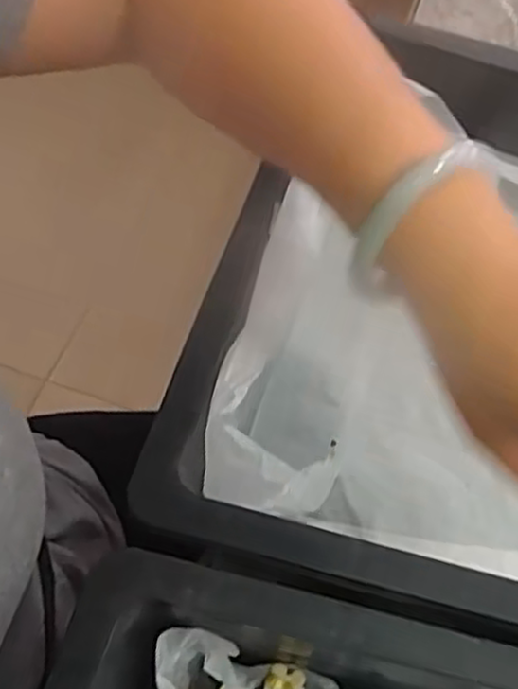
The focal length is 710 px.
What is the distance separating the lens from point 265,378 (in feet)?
1.25

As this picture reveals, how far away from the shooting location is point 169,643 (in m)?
0.28

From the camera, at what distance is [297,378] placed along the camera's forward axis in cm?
38.0

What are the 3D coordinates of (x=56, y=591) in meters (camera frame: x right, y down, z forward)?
(-0.112, 0.142, 0.401)

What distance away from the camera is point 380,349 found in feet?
1.21

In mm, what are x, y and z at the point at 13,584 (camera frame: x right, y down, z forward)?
(-83, 85, 248)

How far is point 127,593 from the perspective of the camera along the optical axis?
0.837 feet

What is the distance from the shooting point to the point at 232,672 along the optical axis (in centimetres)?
30.0

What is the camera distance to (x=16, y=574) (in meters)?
0.25

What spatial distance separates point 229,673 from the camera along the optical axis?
300mm

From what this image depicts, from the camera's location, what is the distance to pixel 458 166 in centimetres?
24.7
